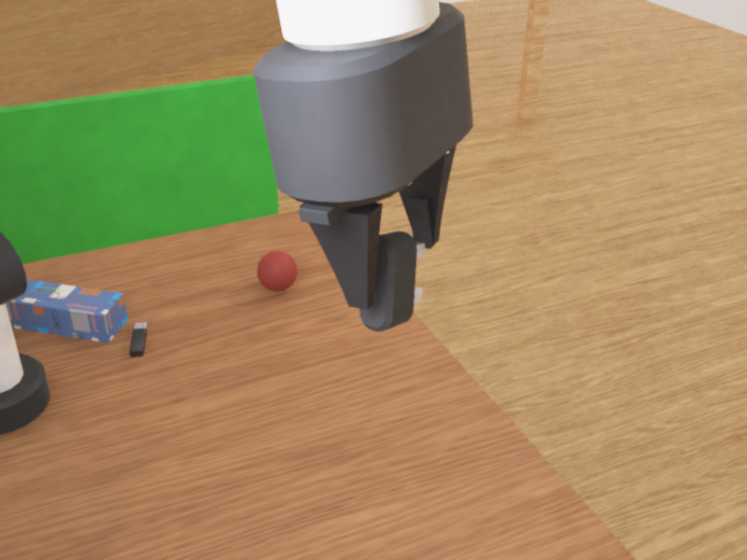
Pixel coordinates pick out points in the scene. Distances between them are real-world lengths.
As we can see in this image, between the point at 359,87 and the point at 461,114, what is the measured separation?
72mm

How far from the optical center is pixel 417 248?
399 mm

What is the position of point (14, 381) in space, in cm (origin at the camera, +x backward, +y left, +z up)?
(-76.0, 32.3, -9.1)

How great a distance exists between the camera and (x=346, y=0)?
0.983 ft

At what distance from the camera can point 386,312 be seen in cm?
37.3

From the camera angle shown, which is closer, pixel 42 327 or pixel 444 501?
pixel 444 501

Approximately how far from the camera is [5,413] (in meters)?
0.744

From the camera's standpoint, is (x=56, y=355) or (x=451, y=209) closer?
(x=56, y=355)

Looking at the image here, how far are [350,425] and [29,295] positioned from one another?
1.233 feet

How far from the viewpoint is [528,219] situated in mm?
3142

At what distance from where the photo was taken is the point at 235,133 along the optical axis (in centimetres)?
126.3

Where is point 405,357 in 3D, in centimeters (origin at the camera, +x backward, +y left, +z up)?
(-86.5, -3.3, -7.9)

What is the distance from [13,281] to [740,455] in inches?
74.72

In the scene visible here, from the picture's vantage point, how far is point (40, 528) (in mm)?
668

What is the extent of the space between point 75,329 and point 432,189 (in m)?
0.599

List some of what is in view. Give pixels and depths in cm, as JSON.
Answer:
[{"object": "USB stick", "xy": [138, 340], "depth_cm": 86.8}]

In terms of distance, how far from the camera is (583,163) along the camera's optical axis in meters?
3.580

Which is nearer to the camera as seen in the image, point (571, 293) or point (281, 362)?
point (281, 362)
